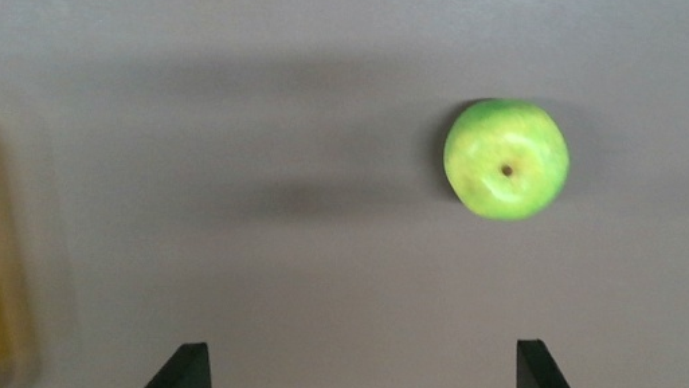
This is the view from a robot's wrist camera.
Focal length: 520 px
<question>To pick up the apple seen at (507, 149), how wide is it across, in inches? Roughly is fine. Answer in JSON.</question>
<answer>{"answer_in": 3}</answer>
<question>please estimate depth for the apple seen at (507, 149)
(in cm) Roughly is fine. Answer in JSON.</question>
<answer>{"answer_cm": 32}</answer>
